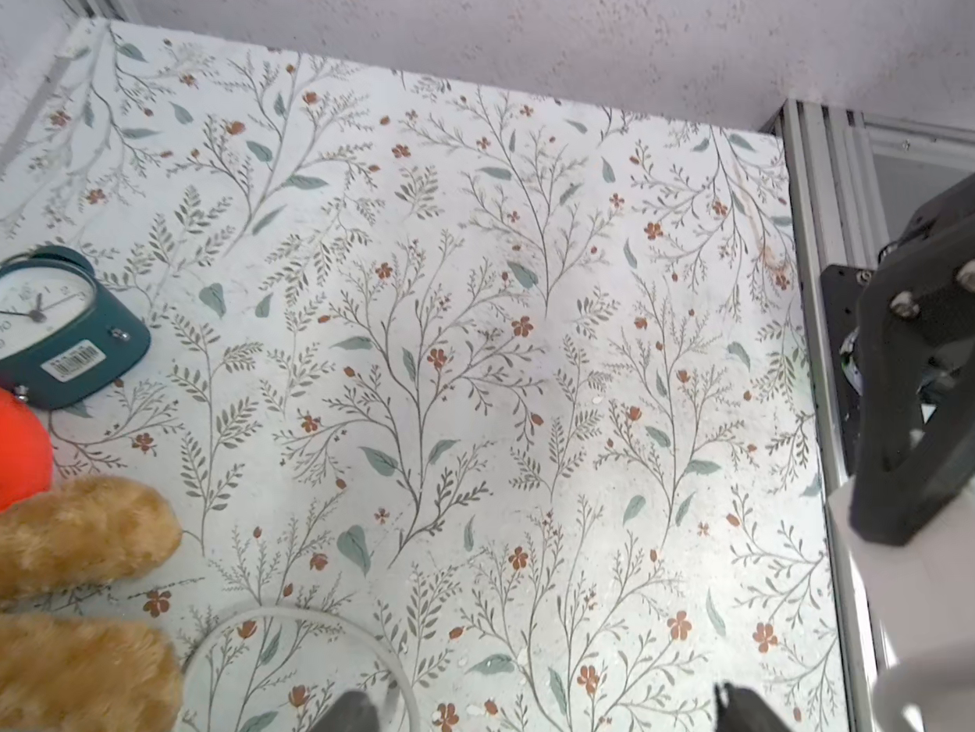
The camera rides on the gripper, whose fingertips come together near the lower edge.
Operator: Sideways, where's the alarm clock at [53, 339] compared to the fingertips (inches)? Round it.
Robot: 13 left
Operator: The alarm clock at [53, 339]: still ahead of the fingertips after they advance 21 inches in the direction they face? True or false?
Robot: false
